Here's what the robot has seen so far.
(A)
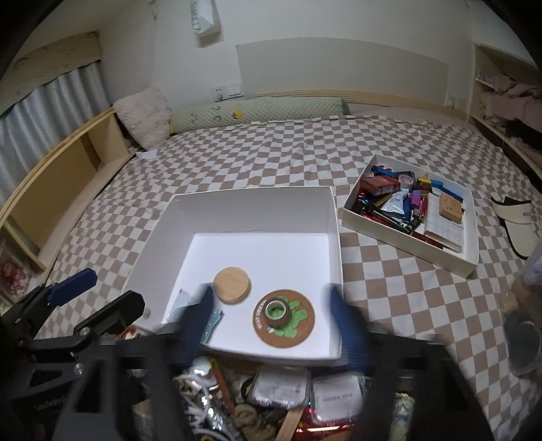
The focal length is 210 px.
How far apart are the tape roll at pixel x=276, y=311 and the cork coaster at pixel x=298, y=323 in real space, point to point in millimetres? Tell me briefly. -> Approximately 37 mm.
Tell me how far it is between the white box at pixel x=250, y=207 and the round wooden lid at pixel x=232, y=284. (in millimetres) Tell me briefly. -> approx 144 mm
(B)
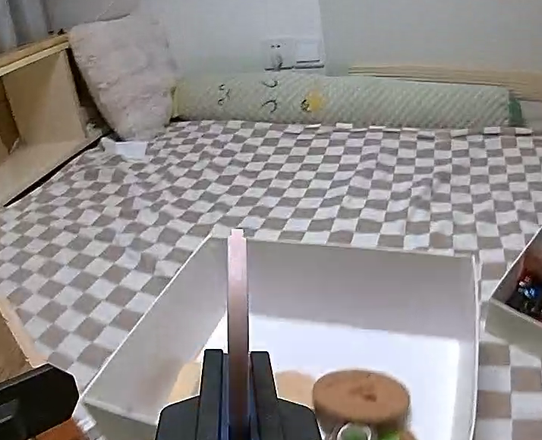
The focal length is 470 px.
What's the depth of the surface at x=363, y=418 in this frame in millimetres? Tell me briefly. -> Approximately 390 mm.
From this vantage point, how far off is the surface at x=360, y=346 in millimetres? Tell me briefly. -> Depth: 515 mm.
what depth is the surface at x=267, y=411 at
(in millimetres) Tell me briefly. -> Looks like 93 mm.
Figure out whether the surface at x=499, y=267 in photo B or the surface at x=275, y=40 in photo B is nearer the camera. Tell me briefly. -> the surface at x=499, y=267 in photo B
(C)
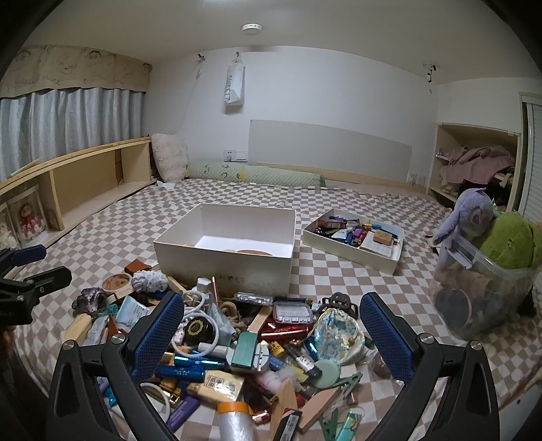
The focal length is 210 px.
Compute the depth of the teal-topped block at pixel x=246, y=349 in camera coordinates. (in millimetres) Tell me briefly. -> Approximately 268 mm.
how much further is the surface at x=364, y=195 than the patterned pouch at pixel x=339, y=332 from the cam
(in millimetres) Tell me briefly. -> by 847 mm
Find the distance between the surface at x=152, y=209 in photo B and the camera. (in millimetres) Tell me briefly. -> Estimated at 843 mm.
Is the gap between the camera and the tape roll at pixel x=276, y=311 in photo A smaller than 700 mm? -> yes
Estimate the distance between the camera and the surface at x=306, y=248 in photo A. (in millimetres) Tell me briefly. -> 396 mm.
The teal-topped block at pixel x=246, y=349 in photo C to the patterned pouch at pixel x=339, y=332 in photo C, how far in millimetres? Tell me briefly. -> Estimated: 162 mm.
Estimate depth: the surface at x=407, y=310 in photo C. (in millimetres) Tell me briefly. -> The depth is 394 mm.
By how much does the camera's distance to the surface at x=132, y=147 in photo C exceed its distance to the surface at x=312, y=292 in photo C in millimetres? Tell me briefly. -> About 541 mm.
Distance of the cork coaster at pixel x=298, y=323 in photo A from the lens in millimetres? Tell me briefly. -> 296 mm or so.
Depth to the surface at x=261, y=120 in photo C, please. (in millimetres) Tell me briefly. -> It's roughly 1229 mm from the lens.
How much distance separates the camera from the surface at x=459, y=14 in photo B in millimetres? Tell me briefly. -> Its depth is about 1043 mm.
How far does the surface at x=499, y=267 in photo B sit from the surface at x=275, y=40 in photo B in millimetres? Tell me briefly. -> About 885 mm.
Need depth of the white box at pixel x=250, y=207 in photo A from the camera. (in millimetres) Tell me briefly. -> Around 386 mm.
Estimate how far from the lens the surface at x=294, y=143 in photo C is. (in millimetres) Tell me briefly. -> Roughly 1286 mm.
